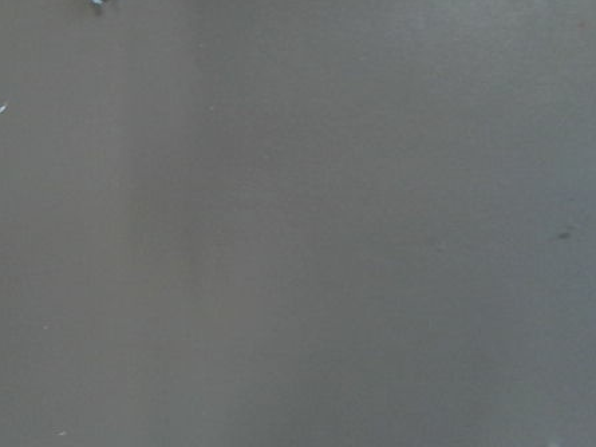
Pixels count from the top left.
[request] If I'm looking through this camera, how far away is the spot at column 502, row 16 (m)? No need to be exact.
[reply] ~0.30 m
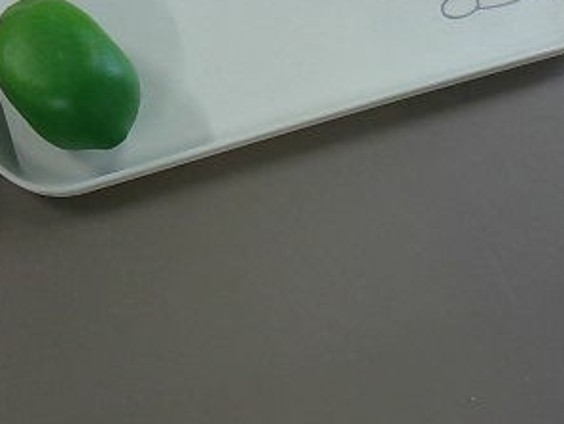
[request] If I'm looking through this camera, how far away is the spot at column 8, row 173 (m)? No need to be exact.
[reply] ~0.37 m
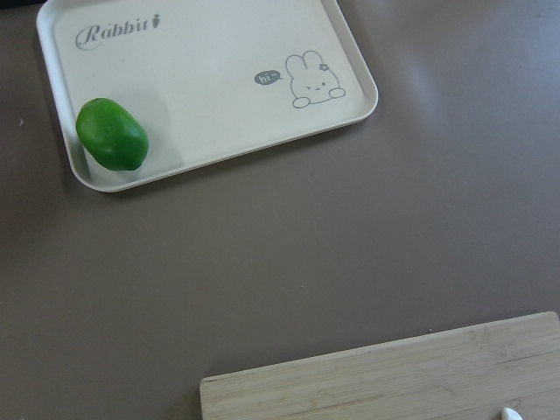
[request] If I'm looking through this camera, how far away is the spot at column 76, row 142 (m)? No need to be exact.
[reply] ~0.37 m
